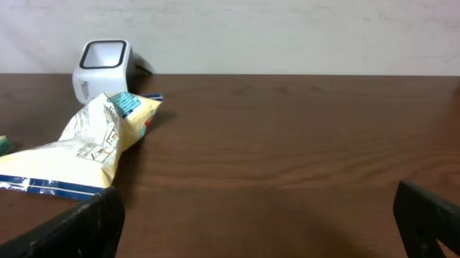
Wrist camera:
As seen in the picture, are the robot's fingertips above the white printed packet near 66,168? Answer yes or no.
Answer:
No
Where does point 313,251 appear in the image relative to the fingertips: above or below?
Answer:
Below
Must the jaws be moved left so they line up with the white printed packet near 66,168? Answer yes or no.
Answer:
Yes
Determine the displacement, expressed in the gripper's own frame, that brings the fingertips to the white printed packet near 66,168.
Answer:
Left 7.5 inches; down 3.6 inches; forward 5.8 inches
